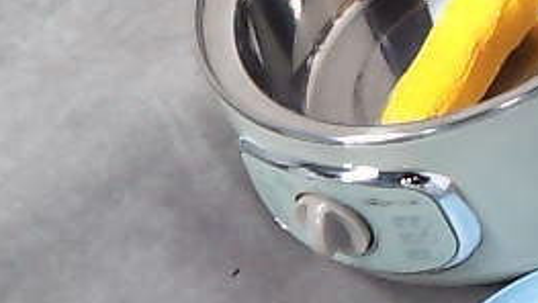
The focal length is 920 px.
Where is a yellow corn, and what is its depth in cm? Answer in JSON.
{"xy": [494, 7], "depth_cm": 45.2}
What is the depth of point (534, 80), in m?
0.357
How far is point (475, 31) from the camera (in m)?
0.452
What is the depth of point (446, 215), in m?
0.396
